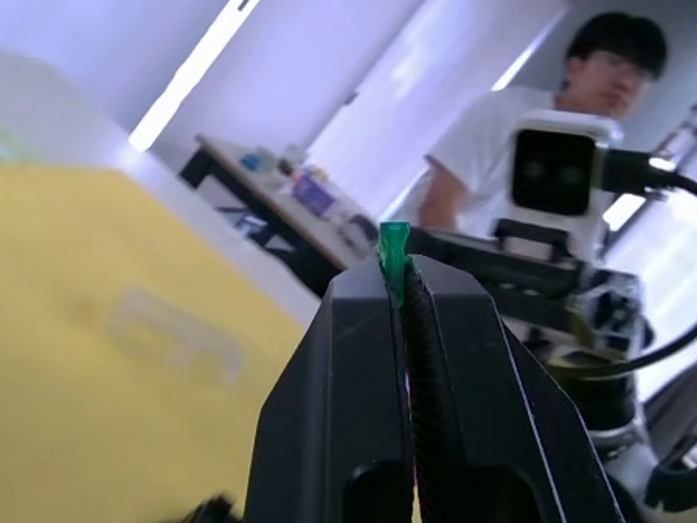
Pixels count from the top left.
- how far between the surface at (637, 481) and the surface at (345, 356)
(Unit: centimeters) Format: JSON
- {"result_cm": 40.0}
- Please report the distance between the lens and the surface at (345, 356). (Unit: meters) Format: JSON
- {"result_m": 0.068}
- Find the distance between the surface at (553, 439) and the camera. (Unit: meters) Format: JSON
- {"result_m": 0.064}
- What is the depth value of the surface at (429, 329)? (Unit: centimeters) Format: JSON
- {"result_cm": 7.6}
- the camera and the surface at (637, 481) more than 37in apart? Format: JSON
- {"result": false}
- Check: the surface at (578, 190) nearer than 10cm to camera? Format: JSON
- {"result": false}
